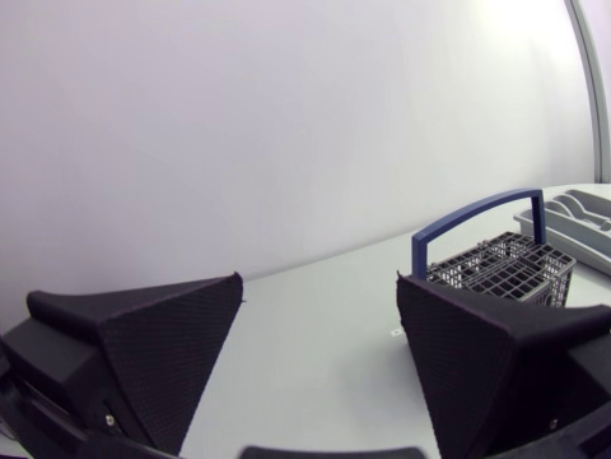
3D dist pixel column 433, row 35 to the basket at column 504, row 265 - 724 millimetres
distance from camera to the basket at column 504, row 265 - 308 millimetres
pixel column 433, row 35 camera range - 652 millimetres
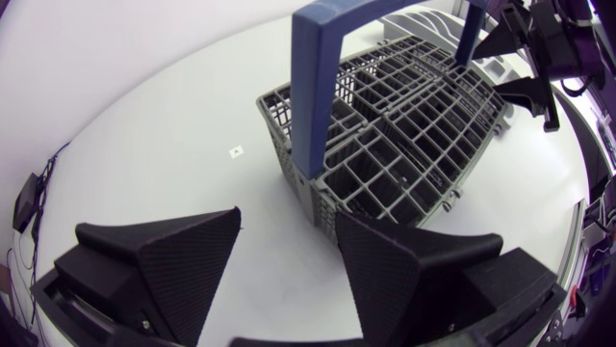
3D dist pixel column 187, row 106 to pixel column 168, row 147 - 92 millimetres
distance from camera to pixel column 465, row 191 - 225 millimetres
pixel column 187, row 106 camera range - 354 millimetres
